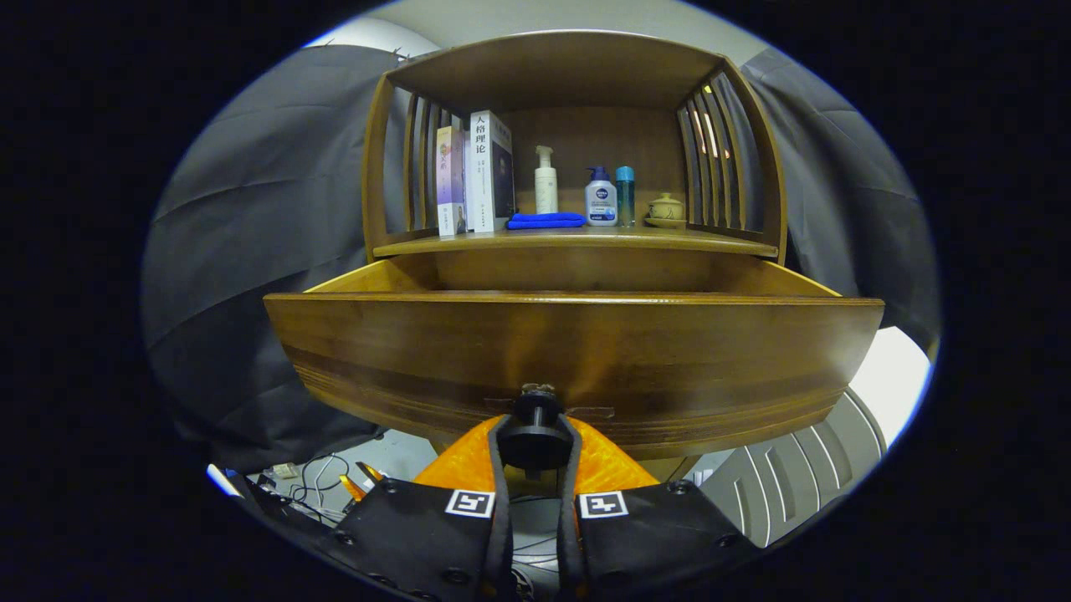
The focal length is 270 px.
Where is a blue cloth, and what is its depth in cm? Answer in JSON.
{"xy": [548, 220], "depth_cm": 44.9}
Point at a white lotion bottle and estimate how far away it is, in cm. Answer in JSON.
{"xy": [545, 172], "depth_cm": 46.7}
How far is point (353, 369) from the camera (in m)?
0.164
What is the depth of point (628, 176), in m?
0.446
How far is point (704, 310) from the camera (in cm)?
11.5
